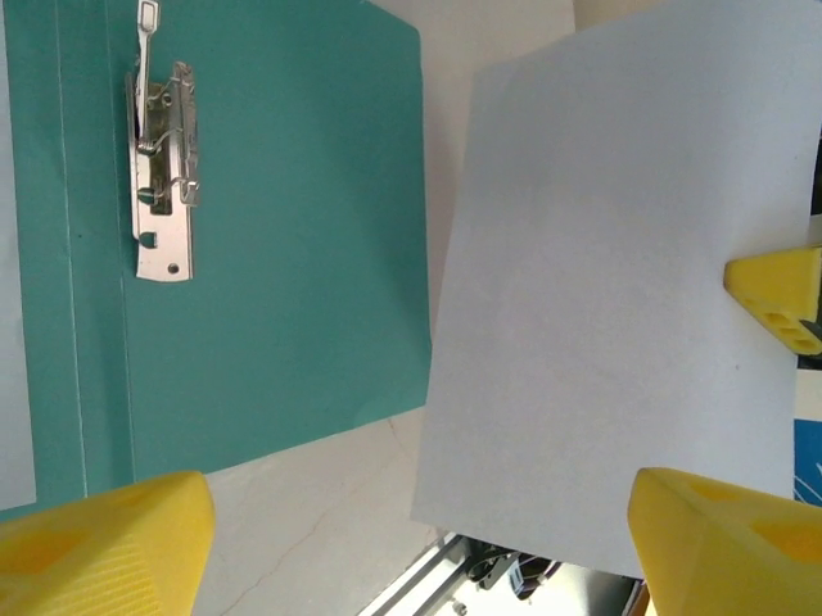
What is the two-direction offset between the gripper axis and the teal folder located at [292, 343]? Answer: Move 7.8 centimetres left and 8.5 centimetres down.
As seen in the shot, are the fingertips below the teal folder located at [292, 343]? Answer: Yes.
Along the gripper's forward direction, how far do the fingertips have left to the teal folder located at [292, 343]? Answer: It's 20.6 centimetres.
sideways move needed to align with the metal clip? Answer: That's 12.6 centimetres left.
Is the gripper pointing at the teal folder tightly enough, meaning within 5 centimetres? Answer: no
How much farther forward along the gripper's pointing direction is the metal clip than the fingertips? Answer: Around 19.4 centimetres forward.
